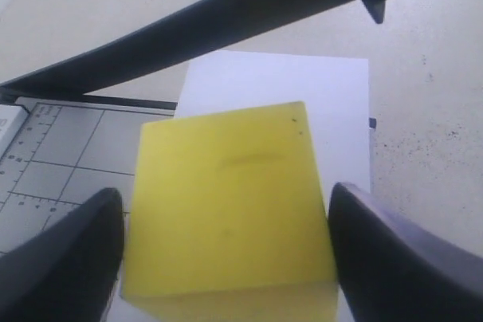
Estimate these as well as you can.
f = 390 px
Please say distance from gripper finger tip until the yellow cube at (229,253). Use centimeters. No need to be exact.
1 centimetre.
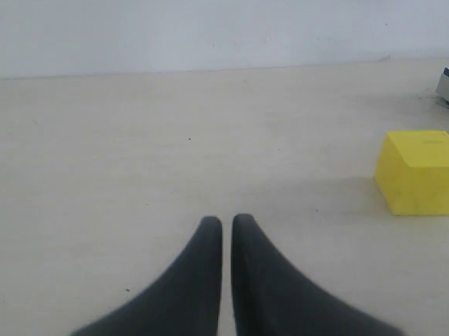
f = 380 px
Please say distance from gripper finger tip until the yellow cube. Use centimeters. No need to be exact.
29 centimetres.
